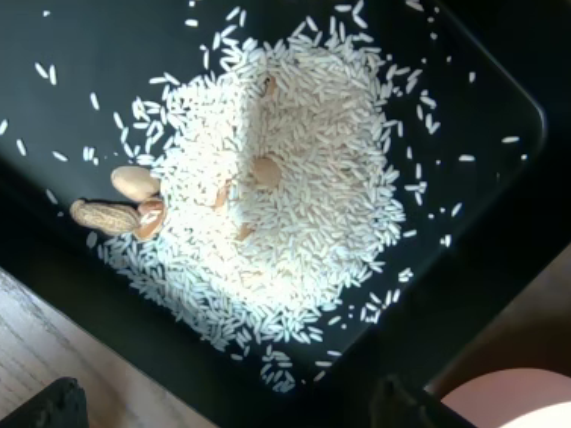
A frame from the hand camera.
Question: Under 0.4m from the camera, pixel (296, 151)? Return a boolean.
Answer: true

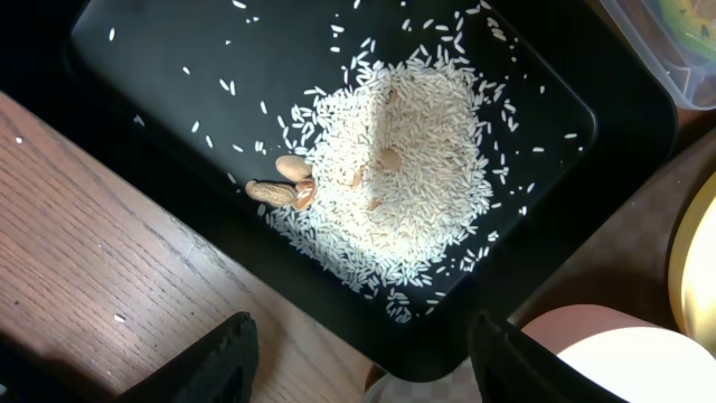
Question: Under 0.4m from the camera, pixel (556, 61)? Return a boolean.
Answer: true

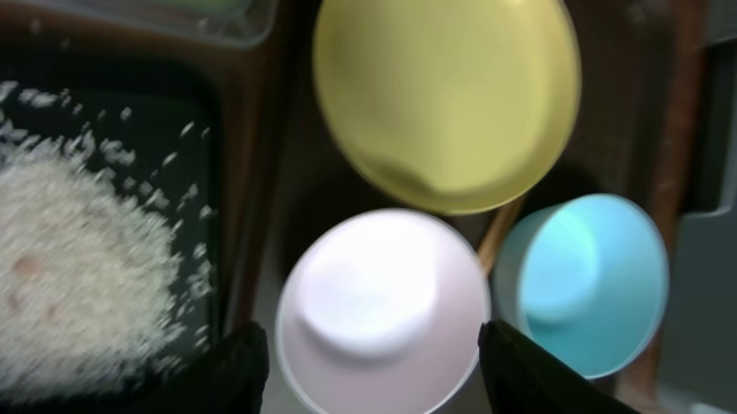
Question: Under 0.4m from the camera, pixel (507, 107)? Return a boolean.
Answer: true

